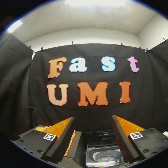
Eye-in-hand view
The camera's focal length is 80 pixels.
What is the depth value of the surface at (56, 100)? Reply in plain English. It's roughly 97.4 cm from the lens.
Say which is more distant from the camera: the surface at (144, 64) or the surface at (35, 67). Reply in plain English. Probably the surface at (35, 67).
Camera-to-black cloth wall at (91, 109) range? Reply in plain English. Around 89.9 cm.
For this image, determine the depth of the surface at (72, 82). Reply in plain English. About 98.2 cm.
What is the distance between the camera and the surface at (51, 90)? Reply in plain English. I'd estimate 100.6 cm.
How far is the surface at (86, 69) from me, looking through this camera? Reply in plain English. Estimated at 100.1 cm.
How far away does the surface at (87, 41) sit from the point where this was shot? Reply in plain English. It's 116.9 cm away.
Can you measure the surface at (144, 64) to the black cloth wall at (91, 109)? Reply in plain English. Approximately 114.6 cm.
